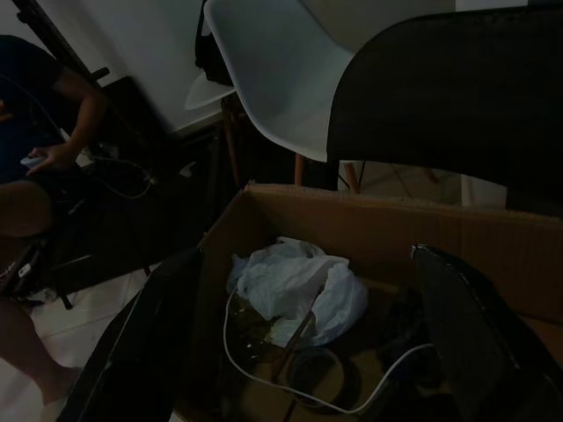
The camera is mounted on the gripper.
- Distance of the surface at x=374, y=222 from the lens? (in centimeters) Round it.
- Maybe 43 cm.
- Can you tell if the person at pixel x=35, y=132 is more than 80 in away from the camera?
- Nope.
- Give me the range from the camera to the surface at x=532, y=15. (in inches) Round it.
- I'd say 13 in.
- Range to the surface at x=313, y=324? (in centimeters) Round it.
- That's 45 cm.
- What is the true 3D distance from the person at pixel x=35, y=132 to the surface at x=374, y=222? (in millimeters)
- It comes to 1114 mm.
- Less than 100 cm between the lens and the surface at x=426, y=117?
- Yep.
